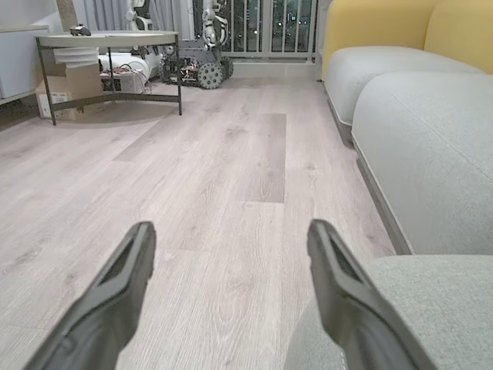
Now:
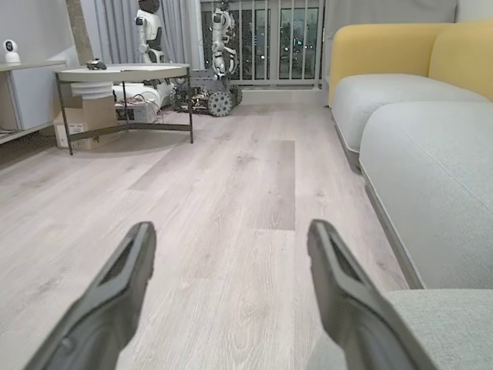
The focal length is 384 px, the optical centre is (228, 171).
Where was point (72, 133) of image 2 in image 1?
[55, 102]
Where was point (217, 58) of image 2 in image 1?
[207, 27]
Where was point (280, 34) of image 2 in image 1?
[273, 6]
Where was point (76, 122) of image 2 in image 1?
[60, 91]
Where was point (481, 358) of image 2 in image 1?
[490, 331]
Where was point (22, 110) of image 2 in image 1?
[2, 77]
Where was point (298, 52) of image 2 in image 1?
[291, 27]
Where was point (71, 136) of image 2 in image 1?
[54, 106]
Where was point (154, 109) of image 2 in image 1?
[141, 80]
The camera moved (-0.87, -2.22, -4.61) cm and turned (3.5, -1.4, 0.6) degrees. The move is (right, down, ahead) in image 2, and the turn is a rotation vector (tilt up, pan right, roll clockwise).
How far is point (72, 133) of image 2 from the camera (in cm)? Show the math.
In image 1: (55, 102)
Lens distortion: small
Corrected for the turn = (55, 102) rotated by (-3.5, 1.4, -0.6) degrees = (67, 128)
Shift in x = 67 − 72 = -5 px, too small to triangulate
Depth by eye ≈ 227.6 cm
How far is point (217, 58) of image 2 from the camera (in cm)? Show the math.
In image 1: (207, 27)
Lens distortion: small
Corrected for the turn = (207, 27) rotated by (-3.5, 1.4, -0.6) degrees = (215, 53)
Shift in y = 53 − 58 = -5 px, too small to triangulate
Depth by eye ≈ 328.1 cm
